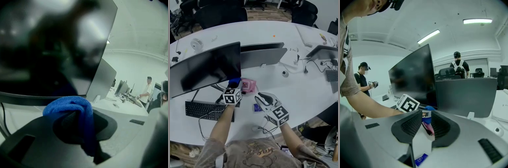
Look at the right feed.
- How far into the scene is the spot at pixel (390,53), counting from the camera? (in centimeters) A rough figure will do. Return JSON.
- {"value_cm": 218}
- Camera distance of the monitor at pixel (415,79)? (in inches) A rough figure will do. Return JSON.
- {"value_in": 12}
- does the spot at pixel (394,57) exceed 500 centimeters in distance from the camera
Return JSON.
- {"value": false}
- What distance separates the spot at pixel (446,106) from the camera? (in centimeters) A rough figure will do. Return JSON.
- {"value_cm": 32}
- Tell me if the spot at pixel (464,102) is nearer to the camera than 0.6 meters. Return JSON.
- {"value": true}
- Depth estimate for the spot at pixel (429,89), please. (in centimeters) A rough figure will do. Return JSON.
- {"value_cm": 27}
